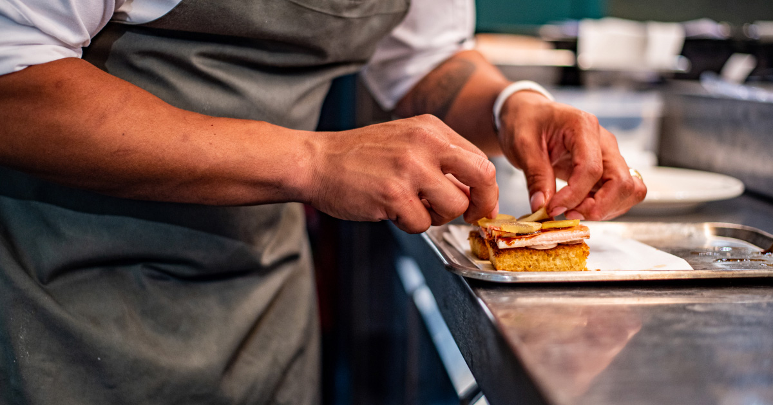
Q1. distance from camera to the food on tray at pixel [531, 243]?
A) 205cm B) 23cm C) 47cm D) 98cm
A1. C

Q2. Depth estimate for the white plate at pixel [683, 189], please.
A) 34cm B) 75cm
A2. B

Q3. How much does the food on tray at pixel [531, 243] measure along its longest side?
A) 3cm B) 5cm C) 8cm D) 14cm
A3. C

